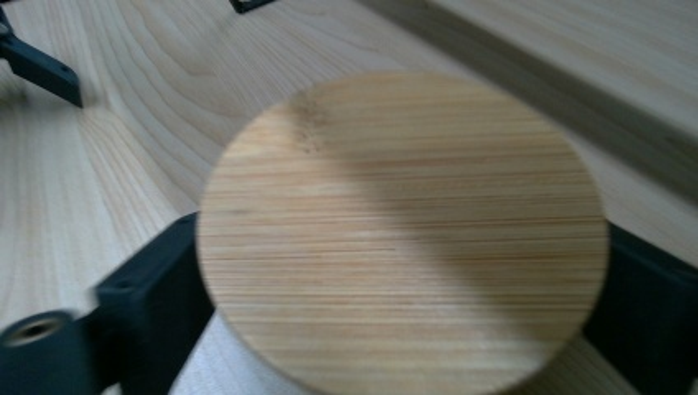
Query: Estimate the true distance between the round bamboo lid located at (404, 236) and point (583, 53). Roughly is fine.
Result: I'd say 30 cm.
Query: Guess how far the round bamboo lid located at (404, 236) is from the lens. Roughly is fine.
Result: Close to 6 cm.
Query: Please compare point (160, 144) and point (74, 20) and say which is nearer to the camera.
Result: That would be point (160, 144).
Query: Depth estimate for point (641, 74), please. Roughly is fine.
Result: Approximately 26 cm.
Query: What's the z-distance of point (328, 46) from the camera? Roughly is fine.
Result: It's about 30 cm away.
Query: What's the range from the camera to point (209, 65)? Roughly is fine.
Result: Maybe 29 cm.
